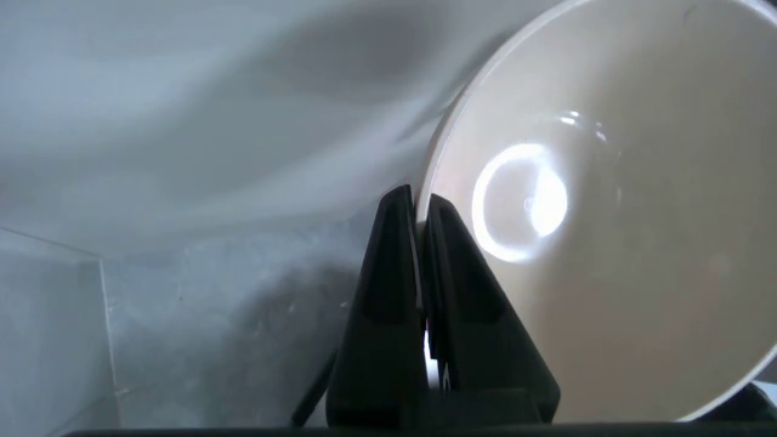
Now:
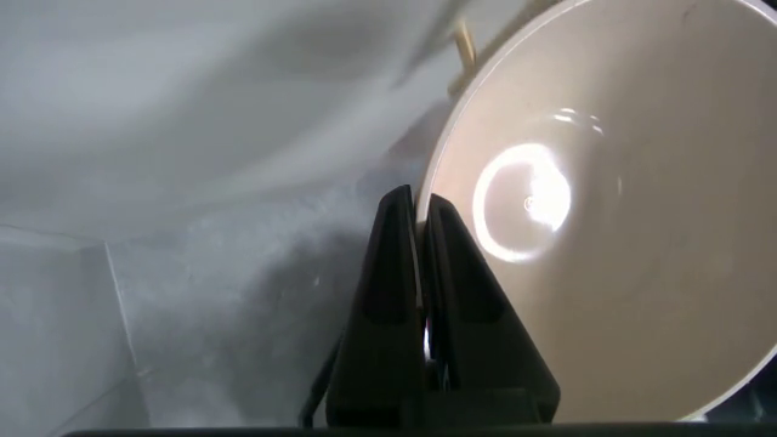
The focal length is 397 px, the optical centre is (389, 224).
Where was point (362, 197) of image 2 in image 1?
[354, 232]
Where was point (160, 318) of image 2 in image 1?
[146, 338]
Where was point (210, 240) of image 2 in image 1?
[203, 264]
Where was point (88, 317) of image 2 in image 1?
[76, 331]
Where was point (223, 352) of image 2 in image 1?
[205, 376]
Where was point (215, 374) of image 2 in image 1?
[194, 398]
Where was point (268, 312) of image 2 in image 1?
[254, 339]
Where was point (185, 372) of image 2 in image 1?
[164, 394]
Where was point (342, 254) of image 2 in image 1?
[331, 286]
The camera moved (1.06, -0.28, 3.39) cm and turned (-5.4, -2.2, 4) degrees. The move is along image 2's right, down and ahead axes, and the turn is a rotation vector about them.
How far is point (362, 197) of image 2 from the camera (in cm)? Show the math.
Match in image 1: (354, 232)
Lens distortion: small
Corrected for the turn = (354, 232) rotated by (5.4, 2.2, -4) degrees = (369, 196)
Disparity in x = 369 - 362 = 7 px, too small to triangulate
Depth: about 79.6 cm
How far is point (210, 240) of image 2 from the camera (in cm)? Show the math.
Match in image 1: (203, 264)
Lens distortion: small
Corrected for the turn = (203, 264) rotated by (5.4, 2.2, -4) degrees = (224, 238)
Disparity in x = 224 - 210 = 14 px
Pixels from centre = 224 - 389 = -165 px
Depth = (focal length * move right - pixels from centre * move ahead) / disparity = (397 * 1.06 - (-165) * 3.39) / 14 = (420.82 - (-559.35)) / 14 = 980.17 / 14 = 70.0 cm
